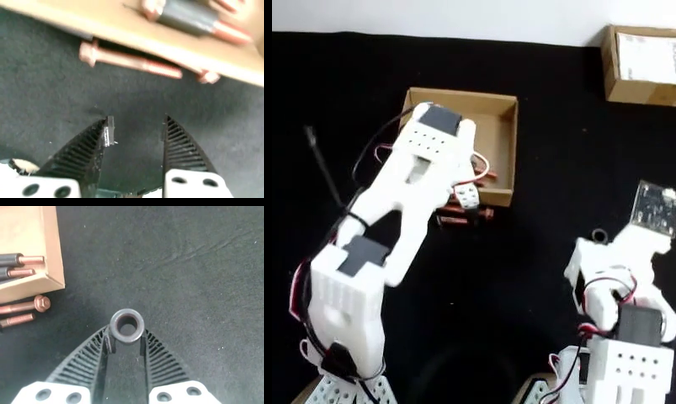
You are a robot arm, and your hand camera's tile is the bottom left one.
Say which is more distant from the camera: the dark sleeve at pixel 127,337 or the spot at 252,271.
the spot at 252,271

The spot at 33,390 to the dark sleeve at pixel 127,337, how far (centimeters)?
5 cm

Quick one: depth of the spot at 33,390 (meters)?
0.07 m

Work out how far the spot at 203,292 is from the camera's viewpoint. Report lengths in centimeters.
21 cm

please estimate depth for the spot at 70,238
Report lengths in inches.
10 in

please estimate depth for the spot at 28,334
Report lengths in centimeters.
23 cm

